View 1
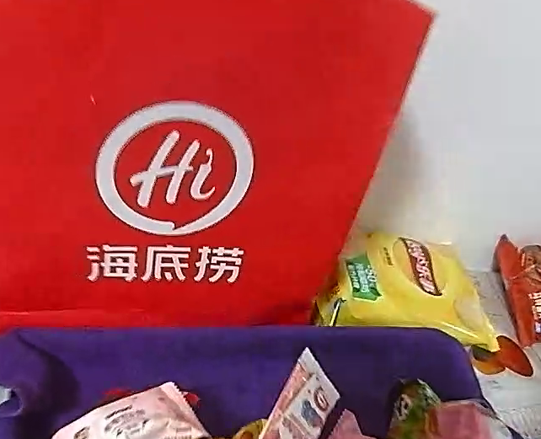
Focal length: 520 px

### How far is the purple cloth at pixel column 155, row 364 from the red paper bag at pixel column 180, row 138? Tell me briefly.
Looks like 6.3 in.

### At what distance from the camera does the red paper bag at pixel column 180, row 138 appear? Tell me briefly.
10.5 in or so.

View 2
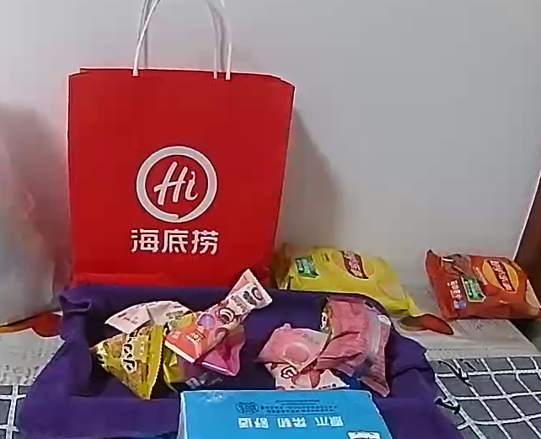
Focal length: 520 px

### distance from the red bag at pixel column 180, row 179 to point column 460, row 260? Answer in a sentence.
They're about 17.2 in apart.

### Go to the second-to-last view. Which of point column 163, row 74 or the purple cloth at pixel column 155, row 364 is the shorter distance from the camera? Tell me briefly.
Should be point column 163, row 74.

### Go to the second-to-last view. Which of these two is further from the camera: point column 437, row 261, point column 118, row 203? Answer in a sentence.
My answer is point column 437, row 261.

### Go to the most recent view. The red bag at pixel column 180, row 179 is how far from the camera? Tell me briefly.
Roughly 21.4 in from the viewpoint.

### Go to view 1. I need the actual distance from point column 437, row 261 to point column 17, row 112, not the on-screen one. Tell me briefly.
About 15.0 in apart.

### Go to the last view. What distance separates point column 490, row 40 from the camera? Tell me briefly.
Roughly 26.1 in.

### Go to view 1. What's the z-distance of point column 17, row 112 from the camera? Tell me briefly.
Depth: 9.1 in.

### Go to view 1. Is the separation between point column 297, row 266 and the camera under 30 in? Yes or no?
Yes.

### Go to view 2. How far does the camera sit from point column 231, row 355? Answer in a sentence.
Point column 231, row 355 sits about 17.2 in away.

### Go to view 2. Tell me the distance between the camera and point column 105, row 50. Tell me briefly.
22.2 in or so.

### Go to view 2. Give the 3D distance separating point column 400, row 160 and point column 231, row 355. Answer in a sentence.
That's roughly 15.7 in.

